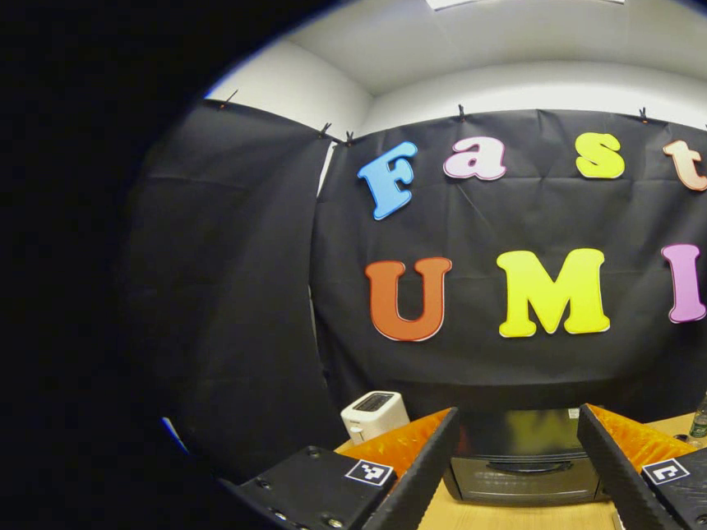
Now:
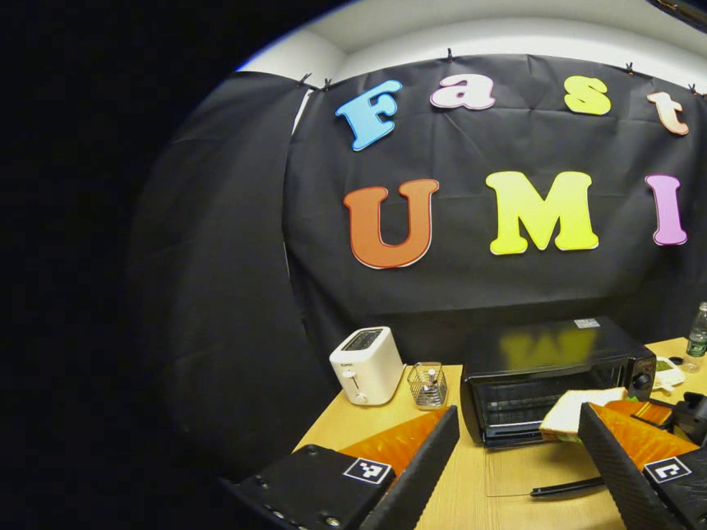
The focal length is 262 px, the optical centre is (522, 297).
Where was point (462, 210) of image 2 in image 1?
[473, 291]
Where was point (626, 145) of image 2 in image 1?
[641, 211]
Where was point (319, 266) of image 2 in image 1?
[341, 328]
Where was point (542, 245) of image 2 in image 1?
[550, 328]
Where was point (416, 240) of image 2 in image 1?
[430, 317]
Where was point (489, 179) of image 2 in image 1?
[500, 259]
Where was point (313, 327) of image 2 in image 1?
[335, 382]
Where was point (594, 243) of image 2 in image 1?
[605, 326]
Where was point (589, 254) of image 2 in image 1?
[599, 336]
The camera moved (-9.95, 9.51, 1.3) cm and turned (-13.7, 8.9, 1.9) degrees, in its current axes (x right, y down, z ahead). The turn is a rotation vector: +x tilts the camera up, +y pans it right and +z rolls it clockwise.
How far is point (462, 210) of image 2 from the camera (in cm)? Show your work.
Same point in image 1: (473, 291)
Lens distortion: too large to triangulate
Estimated depth ≈ 75.6 cm
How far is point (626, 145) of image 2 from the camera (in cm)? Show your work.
Same point in image 1: (641, 211)
Lens distortion: too large to triangulate
Estimated depth ≈ 75.4 cm
